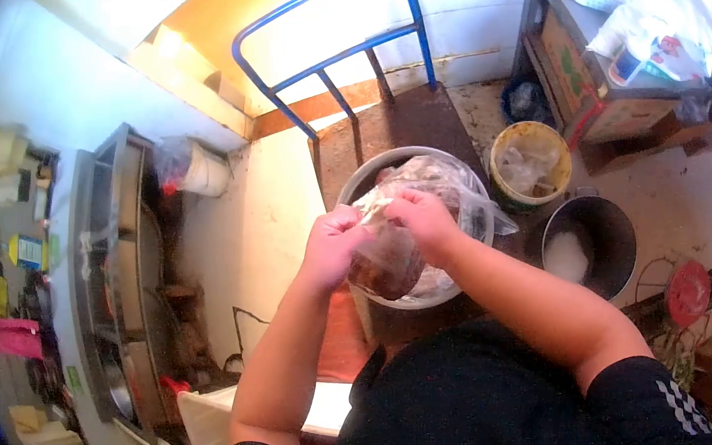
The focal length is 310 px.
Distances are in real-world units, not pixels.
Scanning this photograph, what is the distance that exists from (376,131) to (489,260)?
101.6 centimetres

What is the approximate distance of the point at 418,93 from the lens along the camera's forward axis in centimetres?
121.3

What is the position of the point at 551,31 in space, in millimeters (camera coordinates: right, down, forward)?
(696, -722, 788)

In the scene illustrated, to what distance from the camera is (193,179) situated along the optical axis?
5.266 feet

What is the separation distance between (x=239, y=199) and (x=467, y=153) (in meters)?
1.318

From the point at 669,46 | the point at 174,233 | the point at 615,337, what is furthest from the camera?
the point at 174,233

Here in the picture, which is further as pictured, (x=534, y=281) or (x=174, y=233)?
(x=174, y=233)

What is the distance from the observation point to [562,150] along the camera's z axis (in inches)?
34.96

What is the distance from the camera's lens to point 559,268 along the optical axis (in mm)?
1190

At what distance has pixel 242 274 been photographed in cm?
171.2

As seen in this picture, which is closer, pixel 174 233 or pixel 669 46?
pixel 669 46

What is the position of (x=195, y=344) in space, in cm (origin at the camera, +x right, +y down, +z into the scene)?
(-101.6, 73.9, 158.3)

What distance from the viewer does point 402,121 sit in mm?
1241

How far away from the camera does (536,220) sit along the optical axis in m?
1.175

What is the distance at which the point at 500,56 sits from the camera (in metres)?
1.192

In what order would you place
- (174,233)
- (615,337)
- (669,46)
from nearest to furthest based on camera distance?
(615,337), (669,46), (174,233)

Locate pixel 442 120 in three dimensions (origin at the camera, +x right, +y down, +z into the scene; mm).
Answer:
(350, -427, 1182)

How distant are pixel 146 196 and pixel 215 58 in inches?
49.67

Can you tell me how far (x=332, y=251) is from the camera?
35.5 centimetres

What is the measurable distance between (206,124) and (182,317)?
1163 mm

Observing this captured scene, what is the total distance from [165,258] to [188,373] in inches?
27.74

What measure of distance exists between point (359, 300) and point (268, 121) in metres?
1.307
